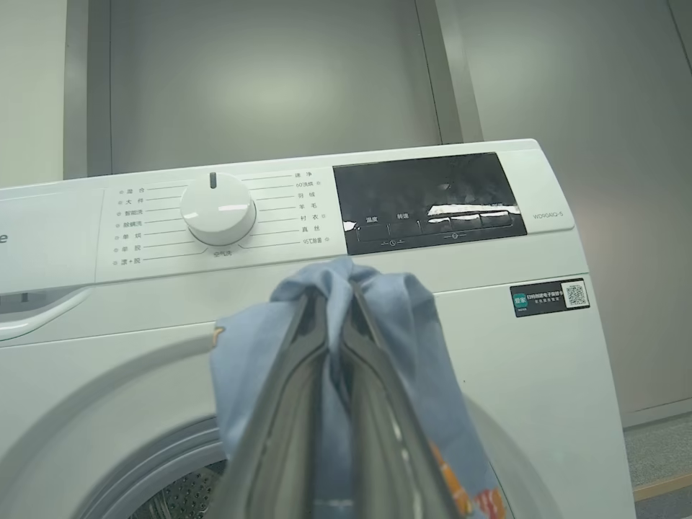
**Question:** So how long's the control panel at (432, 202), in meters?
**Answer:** 0.158 meters

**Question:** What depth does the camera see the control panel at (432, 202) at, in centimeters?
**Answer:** 30.6 centimeters

